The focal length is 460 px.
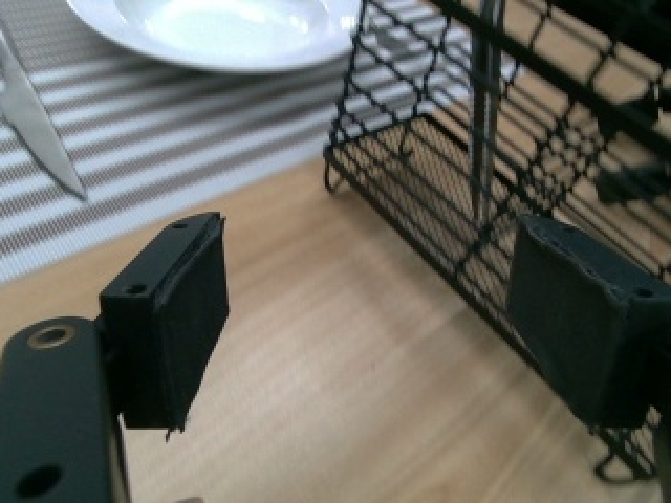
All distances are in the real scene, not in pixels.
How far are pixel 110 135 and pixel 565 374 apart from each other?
26.7 cm

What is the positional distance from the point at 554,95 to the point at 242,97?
267mm

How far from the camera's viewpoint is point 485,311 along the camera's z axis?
195 millimetres

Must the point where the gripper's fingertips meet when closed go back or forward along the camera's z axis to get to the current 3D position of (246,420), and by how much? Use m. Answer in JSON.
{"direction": "forward", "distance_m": 0.073}

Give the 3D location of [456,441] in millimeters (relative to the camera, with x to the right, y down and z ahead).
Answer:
(50, 79, 189)

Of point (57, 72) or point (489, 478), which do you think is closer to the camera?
point (489, 478)

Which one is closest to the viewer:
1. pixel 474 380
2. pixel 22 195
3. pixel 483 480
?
pixel 483 480

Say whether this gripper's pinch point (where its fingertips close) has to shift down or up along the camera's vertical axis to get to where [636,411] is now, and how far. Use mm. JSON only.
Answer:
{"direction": "down", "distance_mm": 32}

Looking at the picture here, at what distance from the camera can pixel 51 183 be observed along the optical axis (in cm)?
23.6

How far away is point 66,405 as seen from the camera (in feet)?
0.185

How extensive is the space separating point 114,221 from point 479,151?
0.184 metres

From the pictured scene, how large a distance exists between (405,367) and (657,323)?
14.3 centimetres

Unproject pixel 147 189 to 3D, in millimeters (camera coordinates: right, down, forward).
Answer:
(-100, -33, 244)

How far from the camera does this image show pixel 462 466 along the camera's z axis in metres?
0.183

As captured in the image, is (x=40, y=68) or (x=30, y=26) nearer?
(x=40, y=68)

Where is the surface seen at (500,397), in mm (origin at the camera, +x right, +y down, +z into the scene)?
(74, 66, 204)

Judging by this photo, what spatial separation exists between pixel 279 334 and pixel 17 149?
17.8cm

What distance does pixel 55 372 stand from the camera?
6.2 cm

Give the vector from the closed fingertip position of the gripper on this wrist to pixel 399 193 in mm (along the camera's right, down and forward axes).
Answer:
(33, -30, 166)

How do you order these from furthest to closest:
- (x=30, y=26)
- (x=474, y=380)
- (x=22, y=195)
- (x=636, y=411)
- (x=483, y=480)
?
(x=30, y=26), (x=22, y=195), (x=474, y=380), (x=483, y=480), (x=636, y=411)

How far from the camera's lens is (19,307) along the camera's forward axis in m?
0.193

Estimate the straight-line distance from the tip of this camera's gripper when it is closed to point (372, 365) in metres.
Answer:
0.111

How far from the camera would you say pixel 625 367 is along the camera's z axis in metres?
0.073

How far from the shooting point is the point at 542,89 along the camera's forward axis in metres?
0.392

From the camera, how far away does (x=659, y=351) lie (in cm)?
7.1

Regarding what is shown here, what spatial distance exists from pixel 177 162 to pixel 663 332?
246mm
